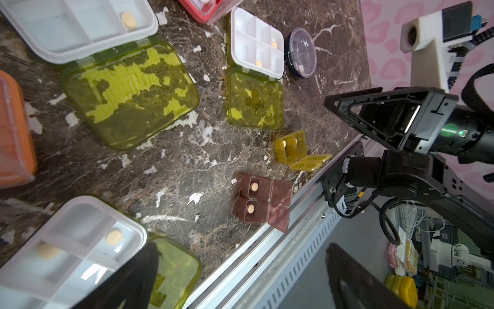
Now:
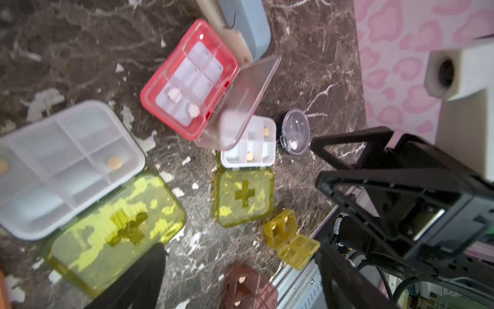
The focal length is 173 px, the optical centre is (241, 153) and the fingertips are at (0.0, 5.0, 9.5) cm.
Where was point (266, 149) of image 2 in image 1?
[274, 64]
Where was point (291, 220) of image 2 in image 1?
[301, 143]
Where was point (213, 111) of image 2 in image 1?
out of view
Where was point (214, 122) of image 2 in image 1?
[224, 18]
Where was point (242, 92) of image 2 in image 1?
out of view
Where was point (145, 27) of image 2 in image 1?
out of view
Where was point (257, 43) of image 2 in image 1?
out of view
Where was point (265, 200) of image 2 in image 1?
[274, 117]
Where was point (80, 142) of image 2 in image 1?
out of view
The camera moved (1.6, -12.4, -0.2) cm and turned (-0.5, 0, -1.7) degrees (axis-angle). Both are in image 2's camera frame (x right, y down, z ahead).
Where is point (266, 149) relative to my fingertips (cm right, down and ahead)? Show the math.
Same point in image 1: (274, 64)
Lens distortion: small
With the camera's turn undone = (274, 64) rotated by (0.5, 0, 1.7) degrees = (277, 63)
Parallax in y = 63 - 149 = -86 px
Pixels from centre = 63 - 153 = -90 px
Depth = (focal length * move down - pixels from centre * move ahead) / parallax = (173 * (-12.4) - (-90) * (-0.2)) / (-86) = (-2145.2 - 18) / (-86) = -2163.2 / (-86) = 25.2 cm
Right of the camera ≈ 3.8 cm
Down from the camera ≈ -0.6 cm
Offset = (right, down, depth) - fingertips = (3.8, -0.6, 25.2) - (0.0, 5.0, 9.5) = (3.8, -5.6, 15.7) cm
If I closed now, would that point be between the fingertips? no
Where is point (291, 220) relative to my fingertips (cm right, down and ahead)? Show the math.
Same point in image 1: (301, 143)
Lens distortion: small
With the camera's turn undone = (301, 143) rotated by (0.5, 0, 1.7) degrees = (301, 143)
Parallax in y = 143 - 220 = -77 px
Pixels from centre = 143 - 153 = -10 px
Depth = (focal length * move down - pixels from centre * move ahead) / parallax = (173 * (-12.4) - (-10) * (-0.2)) / (-77) = (-2145.2 - 2) / (-77) = -2147.2 / (-77) = 27.9 cm
Right of the camera ≈ 8.1 cm
Down from the camera ≈ 10.0 cm
Offset = (right, down, depth) - fingertips = (8.1, 10.0, 27.9) - (0.0, 5.0, 9.5) = (8.1, 5.0, 18.4) cm
If I closed now, would that point be between the fingertips? no
